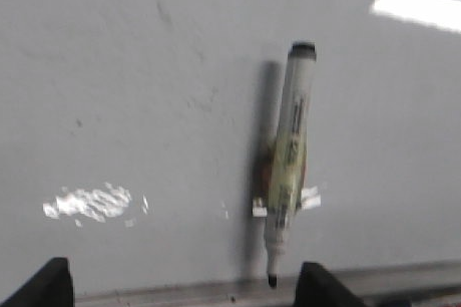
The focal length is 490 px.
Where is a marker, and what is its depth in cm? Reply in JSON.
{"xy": [289, 164], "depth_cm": 25.9}
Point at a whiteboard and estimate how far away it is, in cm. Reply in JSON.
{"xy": [37, 74], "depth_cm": 21.6}
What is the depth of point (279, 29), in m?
0.277
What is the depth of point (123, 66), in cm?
23.5
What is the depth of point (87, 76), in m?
0.227
